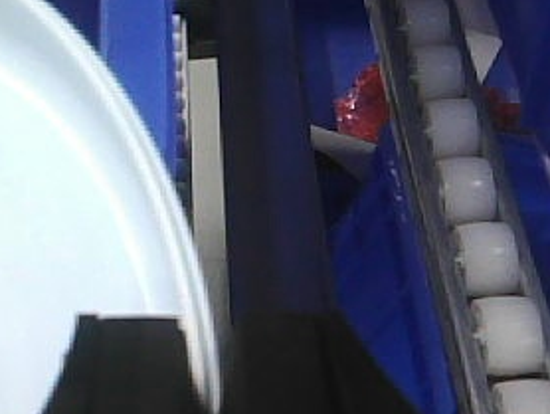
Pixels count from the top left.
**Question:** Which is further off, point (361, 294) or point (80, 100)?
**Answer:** Point (361, 294)

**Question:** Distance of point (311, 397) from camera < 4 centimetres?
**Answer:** No

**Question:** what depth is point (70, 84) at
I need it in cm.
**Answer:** 14.5 centimetres

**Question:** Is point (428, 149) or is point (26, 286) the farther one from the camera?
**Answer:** Point (428, 149)

